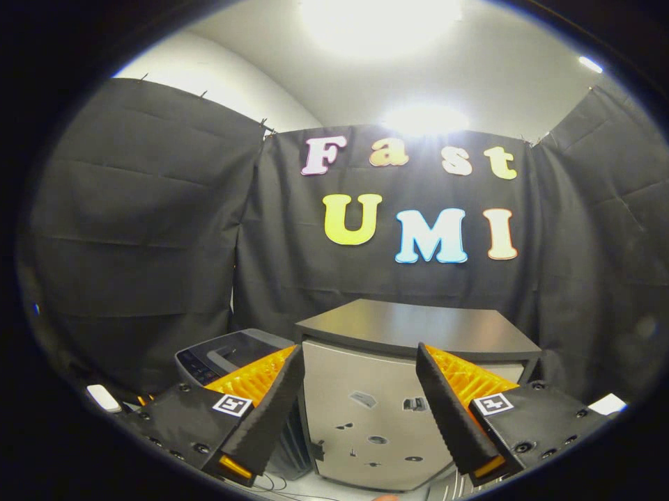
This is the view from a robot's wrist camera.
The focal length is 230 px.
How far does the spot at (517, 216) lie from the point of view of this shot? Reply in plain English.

The spot at (517, 216) is at a depth of 0.913 m.

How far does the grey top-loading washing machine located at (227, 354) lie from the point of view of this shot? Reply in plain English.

The grey top-loading washing machine located at (227, 354) is at a depth of 0.553 m.

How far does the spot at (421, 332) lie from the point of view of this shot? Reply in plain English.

The spot at (421, 332) is at a depth of 0.334 m.

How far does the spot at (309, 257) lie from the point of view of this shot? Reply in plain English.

The spot at (309, 257) is at a depth of 1.198 m.

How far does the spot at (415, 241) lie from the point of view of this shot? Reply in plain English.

The spot at (415, 241) is at a depth of 1.073 m.

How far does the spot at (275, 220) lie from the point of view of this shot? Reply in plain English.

The spot at (275, 220) is at a depth of 1.242 m.

